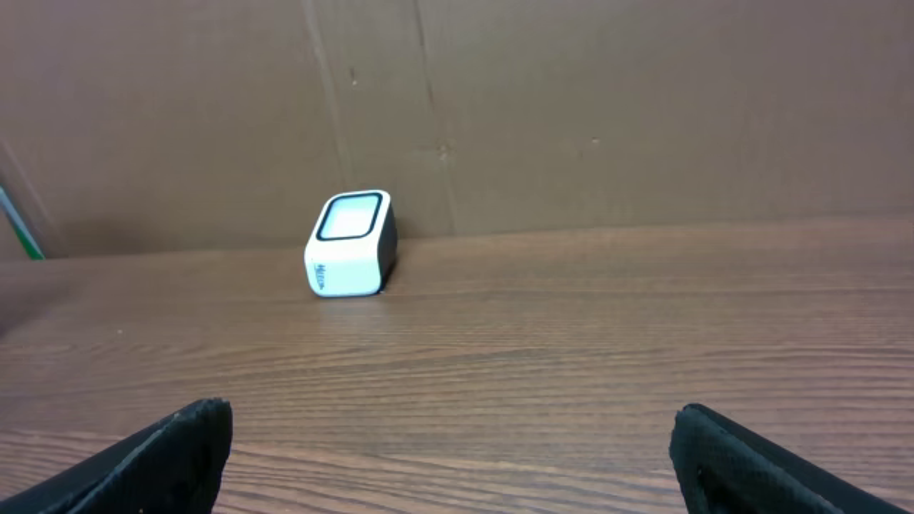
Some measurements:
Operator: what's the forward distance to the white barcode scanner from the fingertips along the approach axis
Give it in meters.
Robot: ~0.398 m
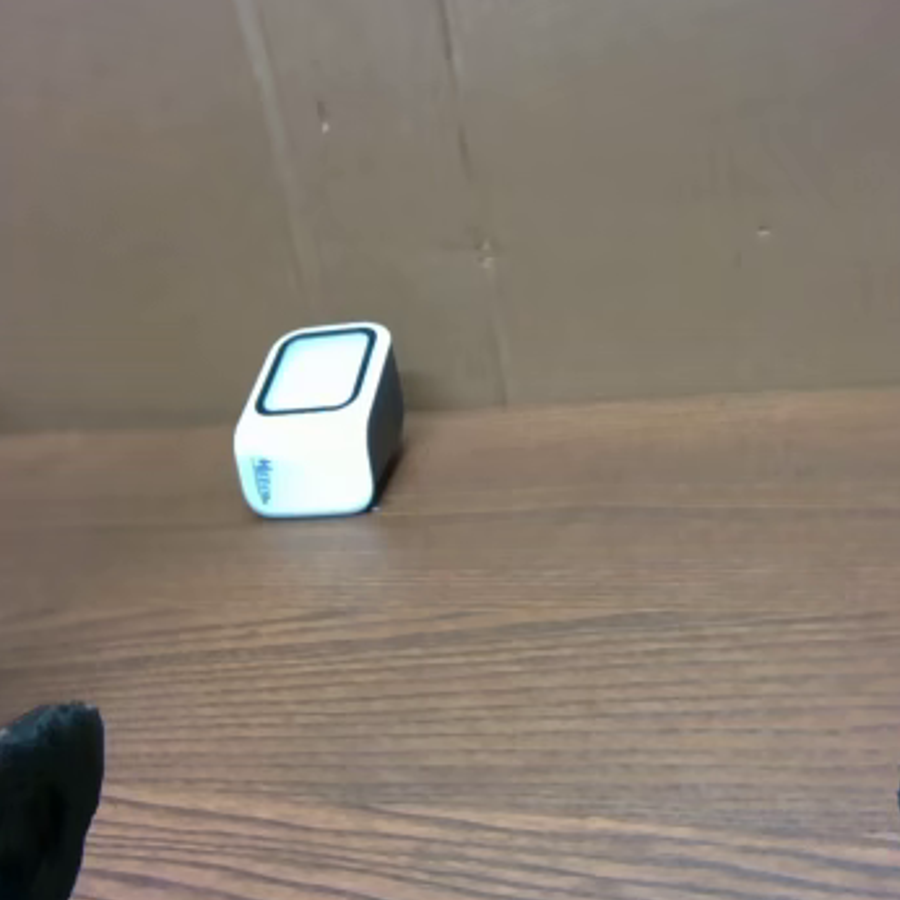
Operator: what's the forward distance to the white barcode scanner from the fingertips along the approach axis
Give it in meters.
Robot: ~0.399 m
